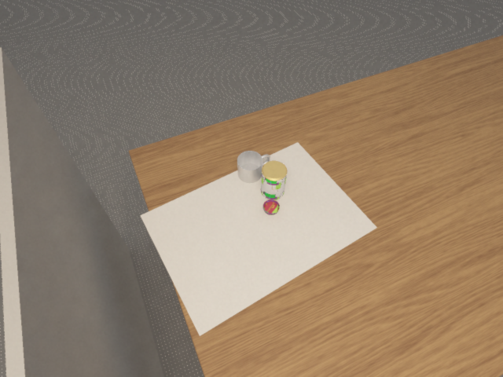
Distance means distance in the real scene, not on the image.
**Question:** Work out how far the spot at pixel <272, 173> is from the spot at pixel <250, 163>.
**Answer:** roughly 17.2 cm

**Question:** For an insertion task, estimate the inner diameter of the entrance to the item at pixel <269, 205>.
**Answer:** roughly 4.8 cm

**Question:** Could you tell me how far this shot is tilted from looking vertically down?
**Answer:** roughly 36 degrees

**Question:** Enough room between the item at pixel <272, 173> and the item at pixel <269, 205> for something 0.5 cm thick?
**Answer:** yes

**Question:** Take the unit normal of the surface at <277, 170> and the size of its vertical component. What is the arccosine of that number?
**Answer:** roughly 0 degrees

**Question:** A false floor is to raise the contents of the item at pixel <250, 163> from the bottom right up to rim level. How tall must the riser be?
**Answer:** roughly 6.1 cm

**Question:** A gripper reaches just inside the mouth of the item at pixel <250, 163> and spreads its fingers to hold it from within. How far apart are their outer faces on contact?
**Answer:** roughly 7.6 cm

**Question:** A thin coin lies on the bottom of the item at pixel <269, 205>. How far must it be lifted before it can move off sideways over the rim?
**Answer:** roughly 1.7 cm

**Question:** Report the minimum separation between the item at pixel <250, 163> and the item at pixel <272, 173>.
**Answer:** roughly 2.4 cm

